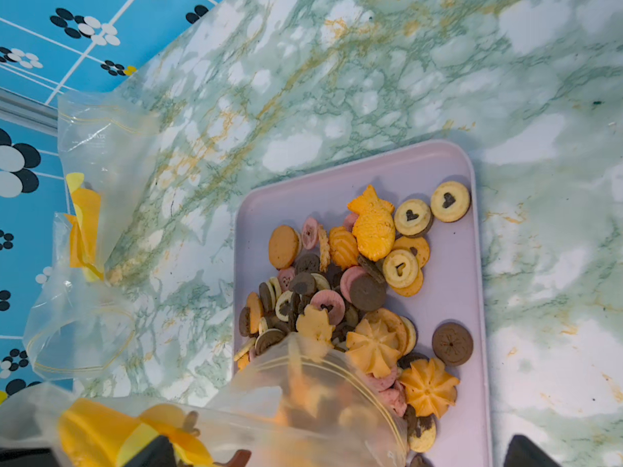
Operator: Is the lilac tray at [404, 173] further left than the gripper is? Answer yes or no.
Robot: No.
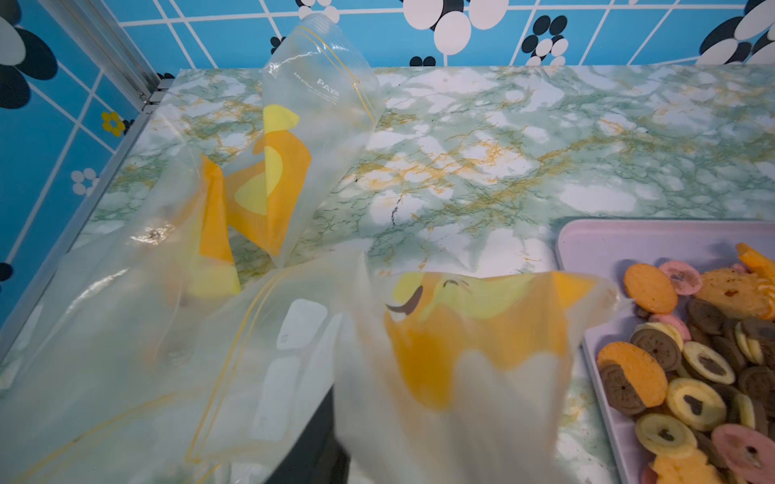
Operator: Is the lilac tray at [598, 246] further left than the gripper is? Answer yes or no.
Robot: No.
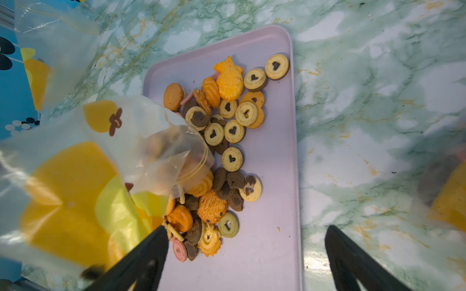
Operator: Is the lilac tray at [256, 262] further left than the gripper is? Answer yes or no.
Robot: No.
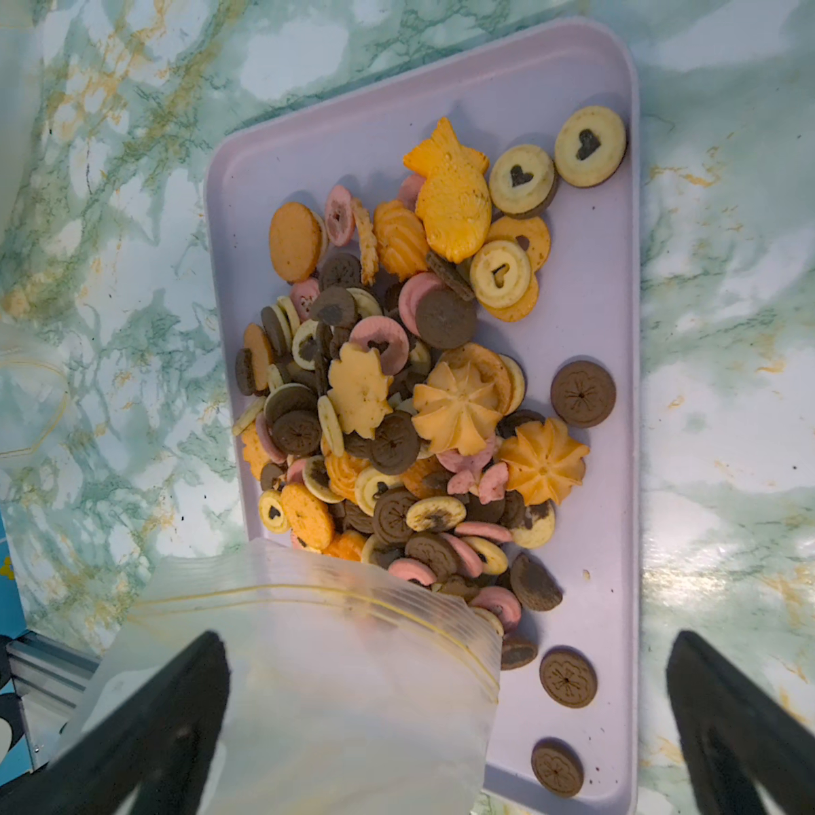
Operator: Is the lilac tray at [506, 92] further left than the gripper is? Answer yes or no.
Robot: No.
